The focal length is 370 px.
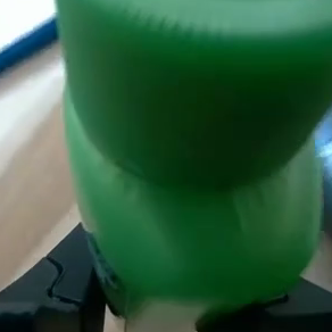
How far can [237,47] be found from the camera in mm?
38

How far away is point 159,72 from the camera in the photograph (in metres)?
0.040

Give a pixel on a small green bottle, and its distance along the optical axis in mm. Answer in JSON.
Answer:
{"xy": [220, 129], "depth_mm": 46}

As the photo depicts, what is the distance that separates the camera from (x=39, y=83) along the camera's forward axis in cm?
19.2

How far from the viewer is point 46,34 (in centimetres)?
19.9

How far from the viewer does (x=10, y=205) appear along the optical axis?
6.67 inches

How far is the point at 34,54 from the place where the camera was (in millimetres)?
198

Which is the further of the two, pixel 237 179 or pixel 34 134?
pixel 34 134

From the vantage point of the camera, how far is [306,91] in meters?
0.043

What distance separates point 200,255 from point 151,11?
36 millimetres

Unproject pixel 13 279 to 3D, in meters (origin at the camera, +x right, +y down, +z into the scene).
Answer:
(-0.069, 0.051, 0.158)

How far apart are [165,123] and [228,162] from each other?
11 millimetres

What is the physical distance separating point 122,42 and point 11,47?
18.6cm

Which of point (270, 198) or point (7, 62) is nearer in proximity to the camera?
point (270, 198)

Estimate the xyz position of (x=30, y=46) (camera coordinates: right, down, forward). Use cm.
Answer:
(-7.6, -6.8, 19.8)

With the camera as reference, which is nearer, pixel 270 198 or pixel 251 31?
pixel 251 31

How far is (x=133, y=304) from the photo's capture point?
0.218 ft

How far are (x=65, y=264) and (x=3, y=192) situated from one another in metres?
0.120
